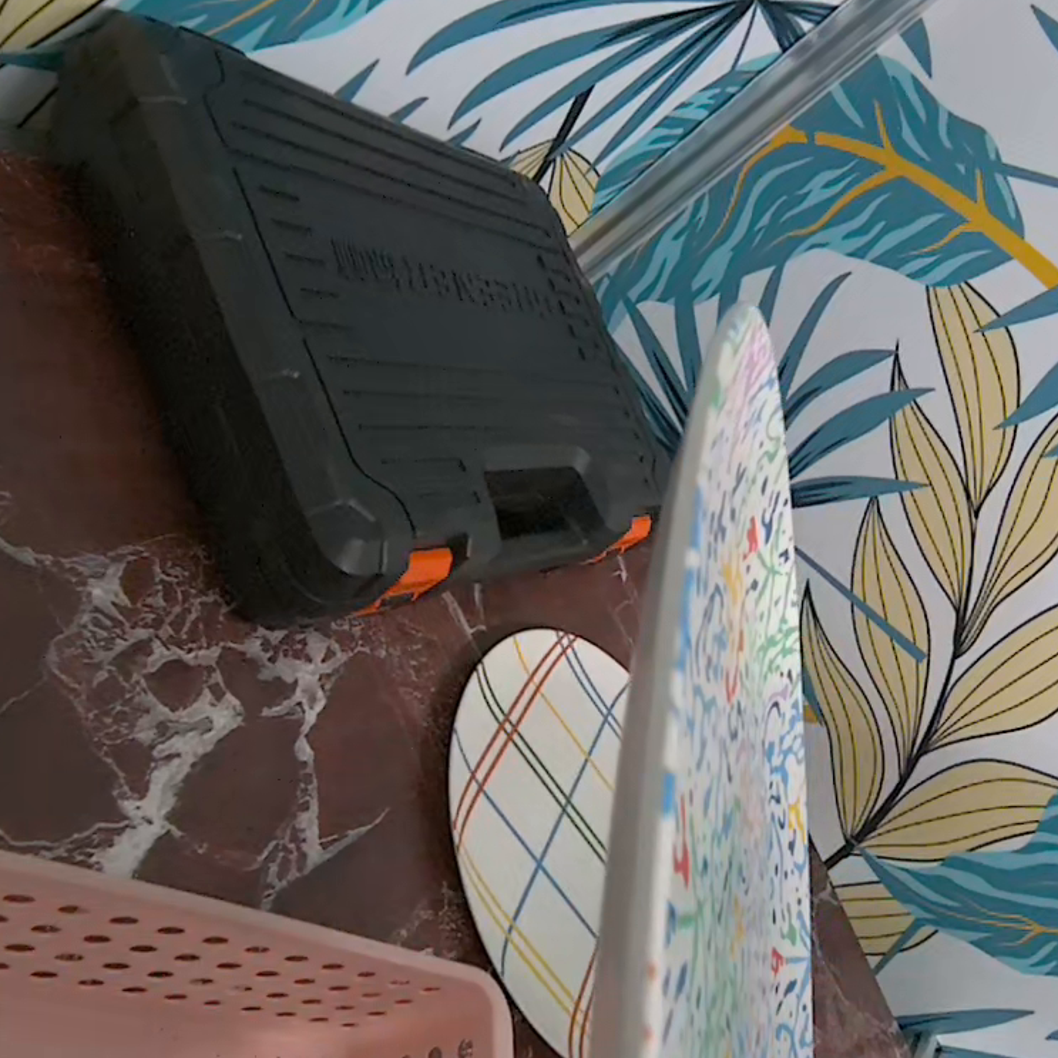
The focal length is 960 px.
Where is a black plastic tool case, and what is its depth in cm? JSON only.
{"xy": [351, 291], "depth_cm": 48.4}
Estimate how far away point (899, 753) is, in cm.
82.6
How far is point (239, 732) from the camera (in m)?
0.421
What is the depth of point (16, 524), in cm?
37.9
